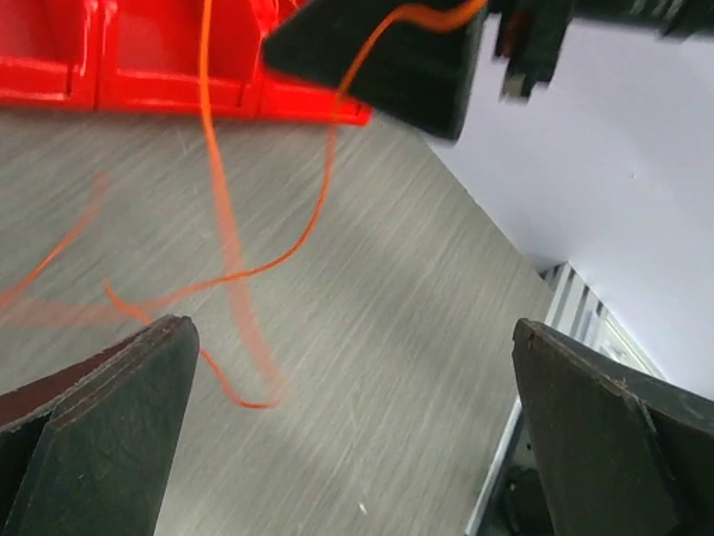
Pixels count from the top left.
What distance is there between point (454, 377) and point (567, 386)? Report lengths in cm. ~40.7 cm
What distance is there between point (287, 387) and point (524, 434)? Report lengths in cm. ~25.0 cm
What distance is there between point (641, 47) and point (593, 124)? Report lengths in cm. ~8.7 cm
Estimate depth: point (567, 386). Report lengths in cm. ~11.0 cm
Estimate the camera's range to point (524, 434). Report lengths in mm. ~522 mm
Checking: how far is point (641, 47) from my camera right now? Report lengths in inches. ~19.6 in
